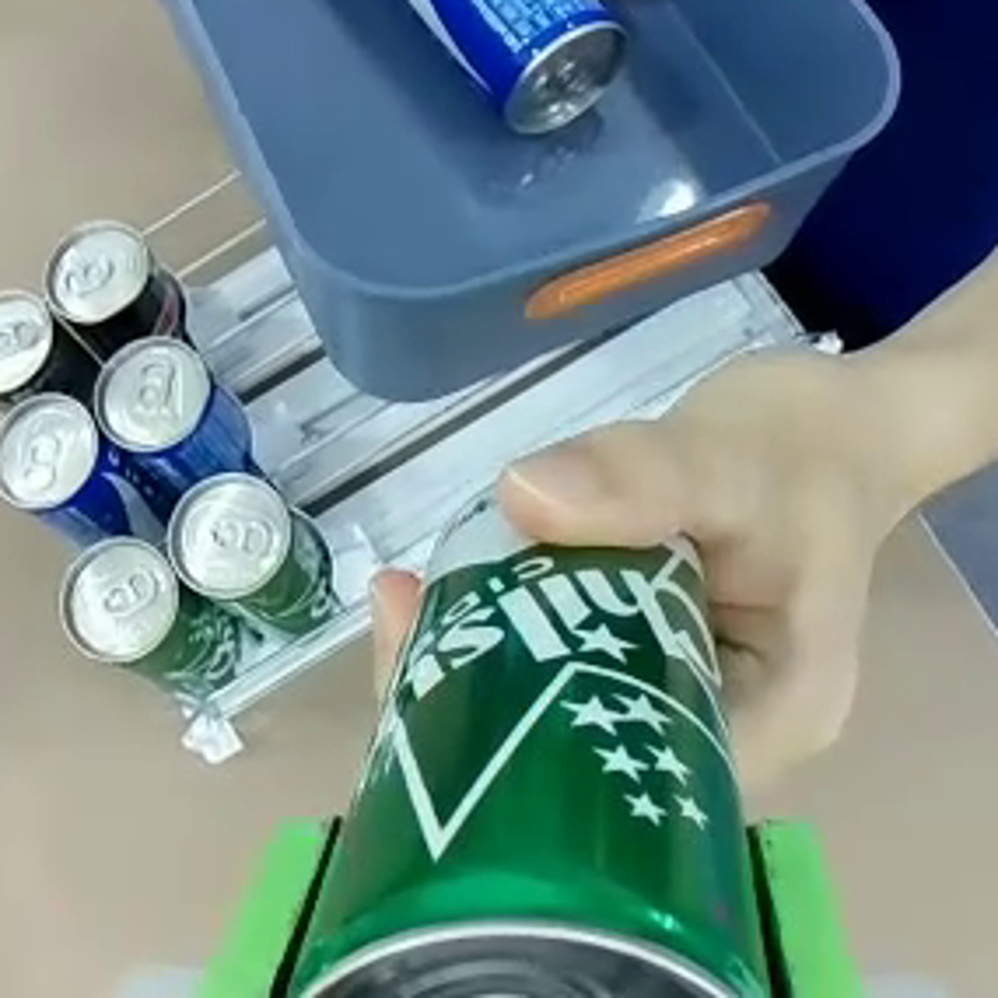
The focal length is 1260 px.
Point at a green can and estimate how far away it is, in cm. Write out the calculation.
Pixel: (555, 789)
Edge pixels: (330, 855), (760, 937)
Apparent size = √((760 − 330)² + (937 − 855)²) = 438 px
True size ≈ 4.2 cm
Distance from the camera = focal length × true size / apparent size = 1260 × 4.2 / 438 = 12.1 cm
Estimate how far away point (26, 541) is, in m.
0.658
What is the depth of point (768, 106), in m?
0.434
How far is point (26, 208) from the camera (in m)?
0.708
